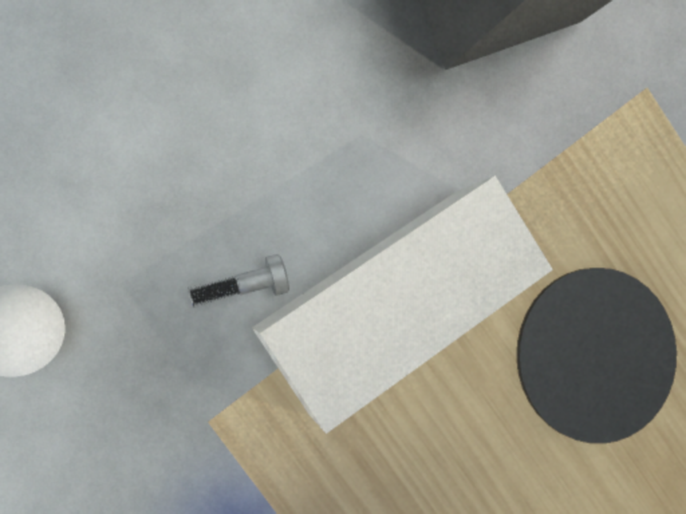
Query: How much farther from the camera is the coaster at (596, 355) than the bolt at (245, 283), in cm?
Result: 4.7
Query: What is the true 3D distance from the coaster at (596, 355) to the bolt at (245, 283), in cm?
Result: 18.9
Query: depth from camera for the block at (402, 301)
Report lengths in cm.
Result: 29.1
Query: From the camera, how far is the spot at pixel (134, 268), in cm?
Result: 30.9
Query: Camera distance of the spot at pixel (6, 222), in cm?
Result: 29.9
